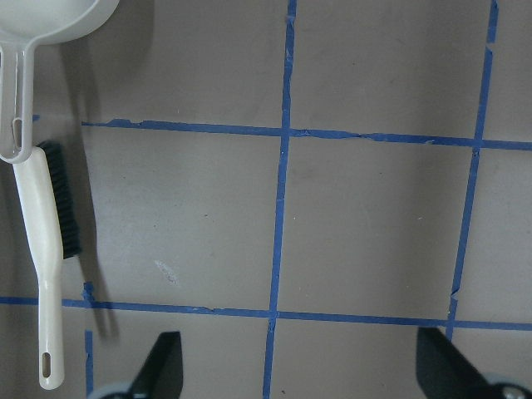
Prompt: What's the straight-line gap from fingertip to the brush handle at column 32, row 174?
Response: ~15.5 inches.

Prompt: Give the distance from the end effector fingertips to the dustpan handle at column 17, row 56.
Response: ~16.4 inches.

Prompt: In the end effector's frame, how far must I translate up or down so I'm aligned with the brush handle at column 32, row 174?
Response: 2.2 inches up.

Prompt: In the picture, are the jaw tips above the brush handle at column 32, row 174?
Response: No.

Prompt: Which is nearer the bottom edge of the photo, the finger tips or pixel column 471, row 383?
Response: Pixel column 471, row 383.

